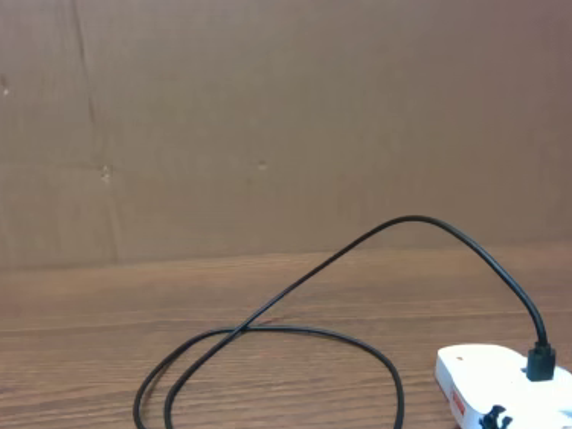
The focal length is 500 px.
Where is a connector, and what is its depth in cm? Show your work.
Position in the image: (542, 359)
Endpoints: (541, 342), (541, 380)
Apparent span = 380 − 342 = 38 px
Physical span ≈ 2.3 cm
Depth = focal length × physical span ÷ apparent span = 500 × 2.3 ÷ 38 = 30.3 cm
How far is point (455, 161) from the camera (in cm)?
58.3
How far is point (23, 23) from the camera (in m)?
0.541
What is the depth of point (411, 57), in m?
0.537
